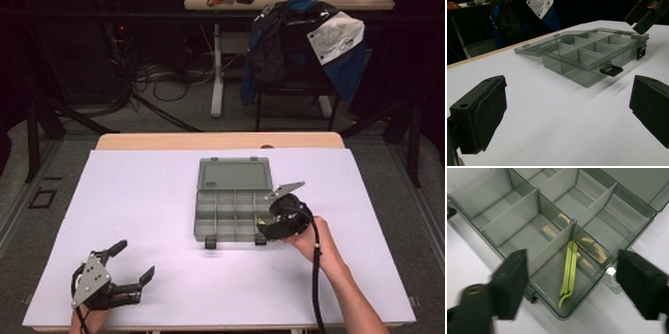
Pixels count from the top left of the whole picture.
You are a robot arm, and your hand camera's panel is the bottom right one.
### Does point x=588, y=312 or point x=503, y=291 sit farther from the camera?
Point x=588, y=312.

### The thin yellow-green clip seen at x=569, y=272 is how far from the camera? I need it in meters. Roughly is fine.
0.16 metres.

### I want to know how far point x=641, y=244 is from the camera. I need it in meters. Roughly is fine.
0.17 metres.

### I wonder if point x=569, y=310 is further away from the camera than point x=647, y=285. Return a boolean.
True

### distance camera point x=497, y=244
I need it in meters. Roughly is fine.
0.16 metres.

